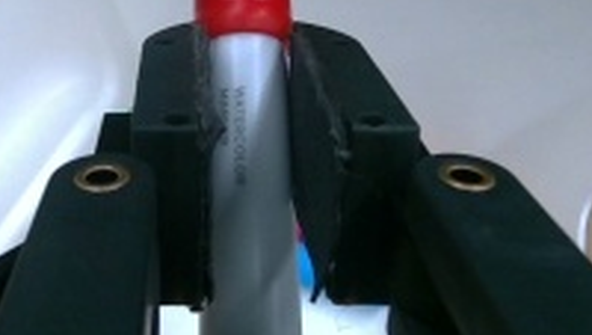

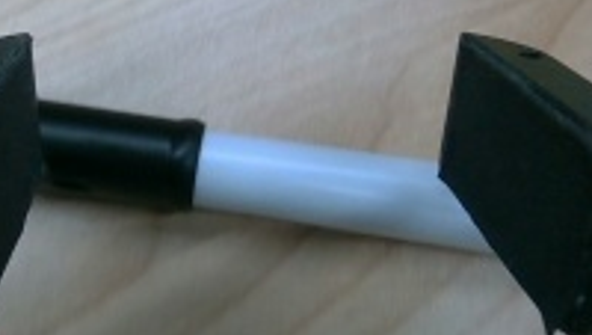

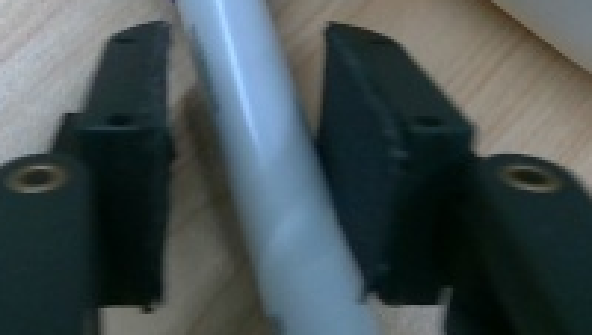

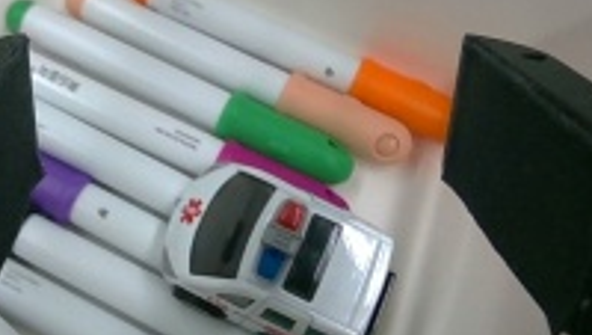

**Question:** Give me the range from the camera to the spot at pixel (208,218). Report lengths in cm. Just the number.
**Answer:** 18.7

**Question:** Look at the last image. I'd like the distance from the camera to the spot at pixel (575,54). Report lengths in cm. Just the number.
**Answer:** 18.0

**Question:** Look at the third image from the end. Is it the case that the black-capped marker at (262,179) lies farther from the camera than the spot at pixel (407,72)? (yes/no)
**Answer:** No

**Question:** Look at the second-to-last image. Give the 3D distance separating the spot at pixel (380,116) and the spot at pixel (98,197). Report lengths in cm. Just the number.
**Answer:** 3.5

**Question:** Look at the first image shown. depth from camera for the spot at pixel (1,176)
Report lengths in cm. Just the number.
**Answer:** 28.3

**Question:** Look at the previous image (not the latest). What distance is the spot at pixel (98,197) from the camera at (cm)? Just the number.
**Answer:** 7.5

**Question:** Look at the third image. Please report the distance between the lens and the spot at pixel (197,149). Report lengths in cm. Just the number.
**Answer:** 10.9

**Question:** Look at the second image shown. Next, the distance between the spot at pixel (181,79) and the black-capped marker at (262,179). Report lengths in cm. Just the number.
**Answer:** 3.1

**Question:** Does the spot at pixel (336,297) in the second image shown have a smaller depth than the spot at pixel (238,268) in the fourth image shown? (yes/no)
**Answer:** Yes

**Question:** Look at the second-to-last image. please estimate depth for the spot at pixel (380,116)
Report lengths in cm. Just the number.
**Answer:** 7.9

